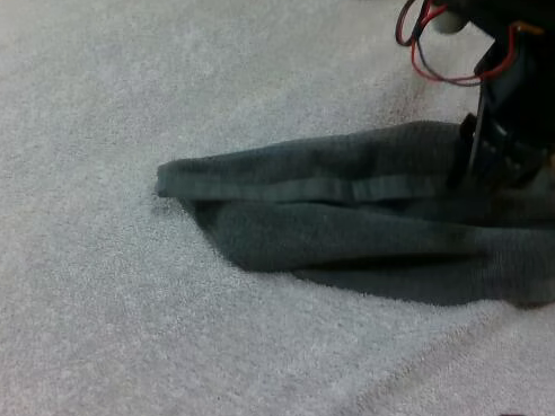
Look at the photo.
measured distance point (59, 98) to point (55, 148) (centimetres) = 4.8
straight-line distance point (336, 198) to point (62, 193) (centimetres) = 18.9
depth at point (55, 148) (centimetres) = 50.0
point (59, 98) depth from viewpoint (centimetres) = 52.5
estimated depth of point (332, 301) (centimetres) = 42.7
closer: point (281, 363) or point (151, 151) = point (281, 363)
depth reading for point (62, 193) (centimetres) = 47.7
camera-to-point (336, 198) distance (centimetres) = 45.9
